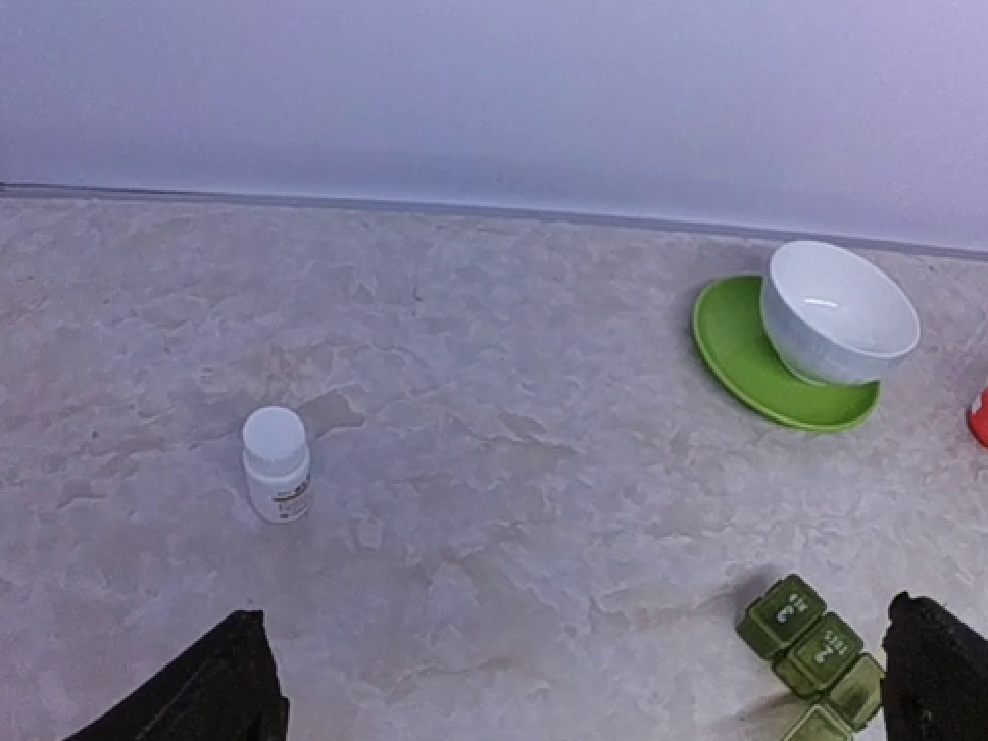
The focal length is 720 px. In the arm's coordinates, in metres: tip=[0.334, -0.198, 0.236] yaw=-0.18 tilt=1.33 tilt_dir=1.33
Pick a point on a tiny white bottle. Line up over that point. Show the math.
Tiny white bottle: at (276, 454)
Spot straight below the gripper: below the image
Gap right in the image ≈ -0.089 m
Gap up in the image ≈ 0.142 m
Image right, in the arm's axes = (cos(yaw), sin(yaw)) = (cos(-0.18), sin(-0.18)) = (0.984, -0.179)
Image up, in the arm's axes = (-sin(yaw), cos(yaw)) = (0.179, 0.984)
Move = gap right · image right + gap up · image up = -0.089 · (0.984, -0.179) + 0.142 · (0.179, 0.984) = (-0.062, 0.156) m
Goal = tip + move = (0.334, -0.198) + (-0.062, 0.156) = (0.272, -0.042) m
Distance to move = √((-0.062)² + 0.156²) = 0.168 m
Already lined up (within 0.02 m)? 0.168 ≥ 0.02, so no
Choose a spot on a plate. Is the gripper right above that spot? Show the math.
Plate: at (739, 356)
Spot straight below the gripper: below the image
Gap right in the image ≈ 0.179 m
Gap up in the image ≈ 0.312 m
Image right, in the arm's axes = (cos(yaw), sin(yaw)) = (cos(-0.18), sin(-0.18)) = (0.984, -0.179)
Image up, in the arm's axes = (-sin(yaw), cos(yaw)) = (0.179, 0.984)
Move = gap right · image right + gap up · image up = 0.179 · (0.984, -0.179) + 0.312 · (0.179, 0.984) = (0.232, 0.275) m
Goal = tip + move = (0.334, -0.198) + (0.232, 0.275) = (0.566, 0.077) m
Distance to move = √(0.232² + 0.275²) = 0.360 m
Lined up (within 0.02 m)? 0.360 ≥ 0.02, so no
